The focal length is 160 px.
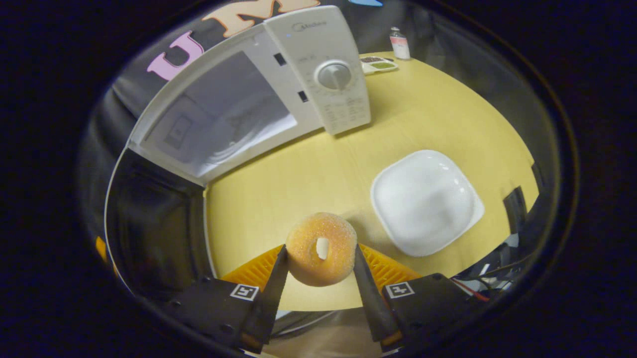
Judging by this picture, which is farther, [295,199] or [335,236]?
[295,199]

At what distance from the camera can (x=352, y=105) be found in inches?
7.88

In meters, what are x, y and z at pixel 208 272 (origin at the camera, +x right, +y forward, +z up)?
(-0.251, 0.235, -0.229)

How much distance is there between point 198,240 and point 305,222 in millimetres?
310

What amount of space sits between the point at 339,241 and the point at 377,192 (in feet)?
0.373

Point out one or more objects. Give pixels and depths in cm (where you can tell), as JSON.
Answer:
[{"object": "doughnut", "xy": [321, 248]}, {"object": "white plate", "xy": [425, 201], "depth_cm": 17.9}, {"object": "desk", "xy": [278, 194], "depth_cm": 27.1}]

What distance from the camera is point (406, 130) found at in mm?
235

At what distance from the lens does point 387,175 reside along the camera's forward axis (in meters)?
0.213

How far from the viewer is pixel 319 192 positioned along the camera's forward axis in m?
0.247

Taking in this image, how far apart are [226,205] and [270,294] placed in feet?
0.971

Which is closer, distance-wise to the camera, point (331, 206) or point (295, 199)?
point (331, 206)

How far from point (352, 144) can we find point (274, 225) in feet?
0.679

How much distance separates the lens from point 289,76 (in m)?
0.162

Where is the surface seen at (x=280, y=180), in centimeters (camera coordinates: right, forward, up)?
(-6.9, 28.1, 0.8)

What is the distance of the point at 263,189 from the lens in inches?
11.29

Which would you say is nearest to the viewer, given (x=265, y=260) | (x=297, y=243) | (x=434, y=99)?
(x=265, y=260)

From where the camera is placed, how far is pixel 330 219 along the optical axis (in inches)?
5.31

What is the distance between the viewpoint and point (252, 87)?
0.666ft
